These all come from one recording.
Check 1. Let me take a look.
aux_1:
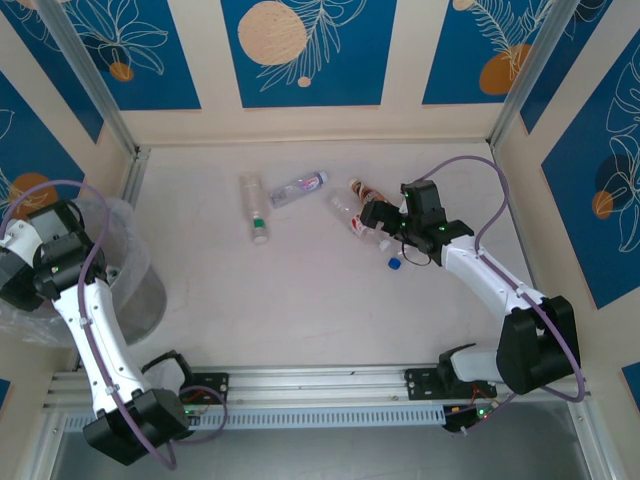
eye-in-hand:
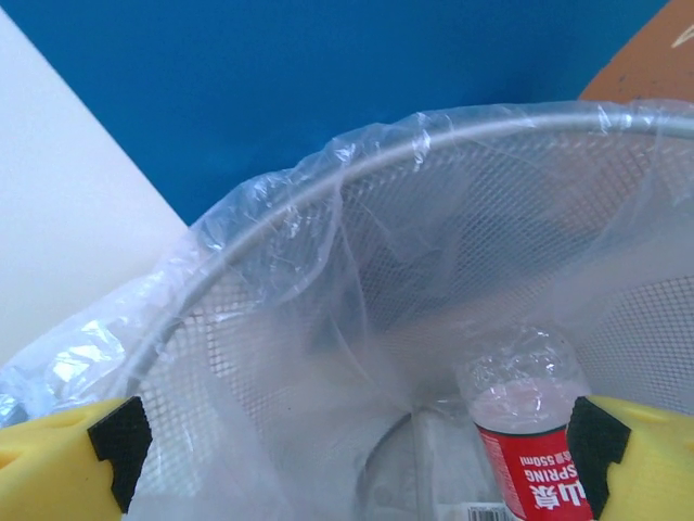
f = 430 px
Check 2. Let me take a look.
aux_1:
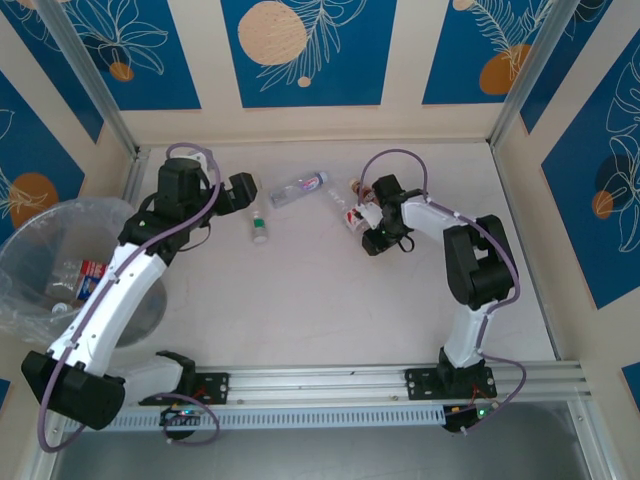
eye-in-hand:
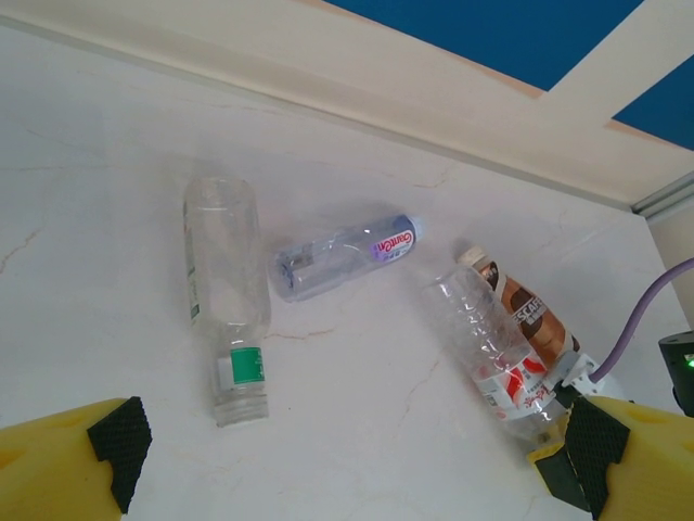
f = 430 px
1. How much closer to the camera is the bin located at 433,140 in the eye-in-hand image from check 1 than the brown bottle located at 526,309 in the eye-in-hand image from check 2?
337 mm
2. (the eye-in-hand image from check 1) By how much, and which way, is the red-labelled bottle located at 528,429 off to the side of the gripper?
88 mm to the right
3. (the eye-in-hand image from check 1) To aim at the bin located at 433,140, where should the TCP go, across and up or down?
26 mm to the right, 47 mm up
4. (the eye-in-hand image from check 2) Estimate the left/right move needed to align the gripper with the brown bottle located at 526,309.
195 mm to the right
